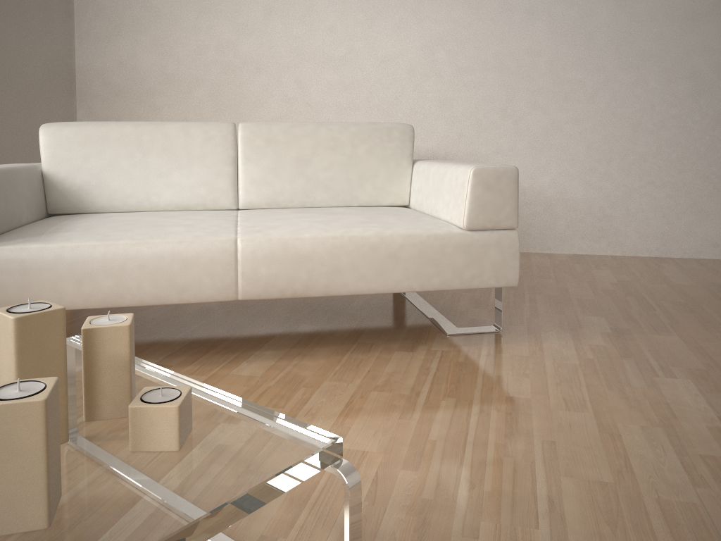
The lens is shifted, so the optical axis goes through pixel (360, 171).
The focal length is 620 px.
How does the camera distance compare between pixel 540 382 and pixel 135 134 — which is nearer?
pixel 540 382

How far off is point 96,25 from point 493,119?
2.81 metres

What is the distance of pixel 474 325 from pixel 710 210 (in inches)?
78.4

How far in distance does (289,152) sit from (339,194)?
260 millimetres

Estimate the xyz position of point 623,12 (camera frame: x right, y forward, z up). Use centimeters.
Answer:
(149, 349, 90)

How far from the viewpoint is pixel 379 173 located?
250 cm

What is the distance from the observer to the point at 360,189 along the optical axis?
2476 mm

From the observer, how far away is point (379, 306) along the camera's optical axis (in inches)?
96.7

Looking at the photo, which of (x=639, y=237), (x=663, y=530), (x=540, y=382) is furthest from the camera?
(x=639, y=237)

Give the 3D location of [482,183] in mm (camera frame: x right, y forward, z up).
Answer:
(382, 1928, -37)

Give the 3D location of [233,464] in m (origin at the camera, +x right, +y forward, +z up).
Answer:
(-0.16, 0.76, -0.36)

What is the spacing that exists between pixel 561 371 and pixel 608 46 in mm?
2339

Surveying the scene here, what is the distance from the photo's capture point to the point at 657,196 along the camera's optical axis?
11.4ft

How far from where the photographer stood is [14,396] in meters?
0.64

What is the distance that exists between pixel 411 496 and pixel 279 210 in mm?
1311

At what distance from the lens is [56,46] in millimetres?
4195

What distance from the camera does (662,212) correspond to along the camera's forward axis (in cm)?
348

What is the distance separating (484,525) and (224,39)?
3562mm

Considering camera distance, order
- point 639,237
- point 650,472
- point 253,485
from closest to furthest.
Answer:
point 253,485
point 650,472
point 639,237

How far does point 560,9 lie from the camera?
3568 mm

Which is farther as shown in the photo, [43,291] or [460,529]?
[43,291]

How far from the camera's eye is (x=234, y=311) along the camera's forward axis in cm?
239

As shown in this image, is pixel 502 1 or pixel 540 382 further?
pixel 502 1
